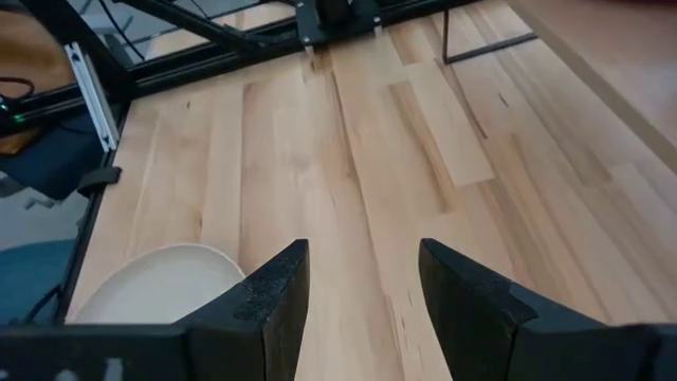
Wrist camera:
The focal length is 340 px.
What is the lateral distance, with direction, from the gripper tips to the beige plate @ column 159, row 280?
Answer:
Left: 198 mm.
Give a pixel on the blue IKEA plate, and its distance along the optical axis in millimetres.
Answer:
Not in view.
